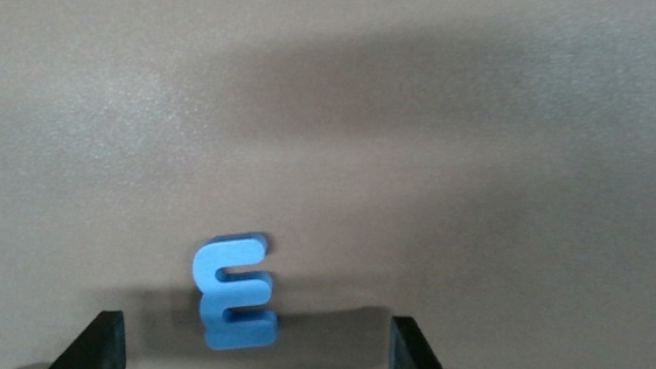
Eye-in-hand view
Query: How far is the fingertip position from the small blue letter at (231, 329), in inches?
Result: About 0.7 inches.
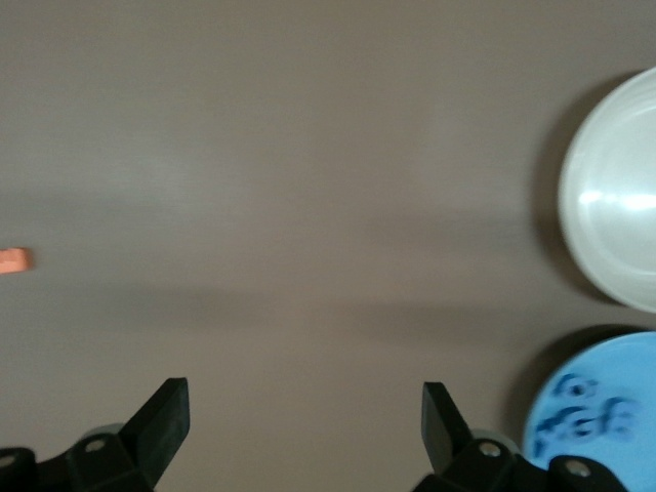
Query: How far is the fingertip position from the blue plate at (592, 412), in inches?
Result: About 12.2 inches.
